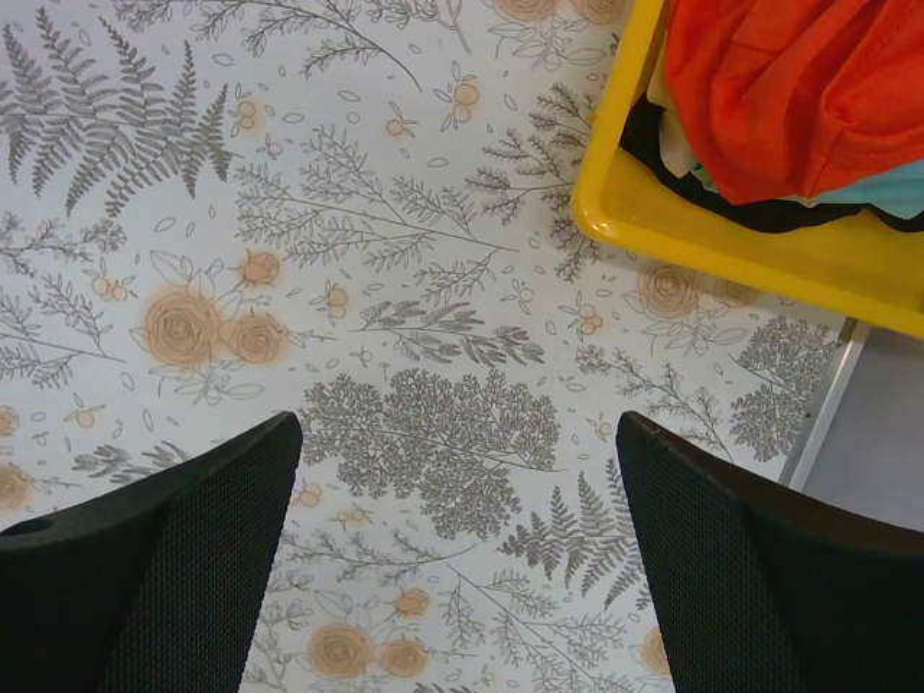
Operator: Gripper needs to go left or right to reach the yellow bin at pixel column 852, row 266?
Robot: right
Operator: is the orange cloth at pixel column 797, row 94 on the gripper's right side
Robot: Yes
Operator: Along the approach axis only, how far from the fingertips to the orange cloth at pixel column 797, row 94? Use inches. Leave out the unit.
Robot: 5.3
Operator: How far ahead along the tool axis is the yellow bin from the TCP? Use inches. Leave out the unit.
Robot: 6.7
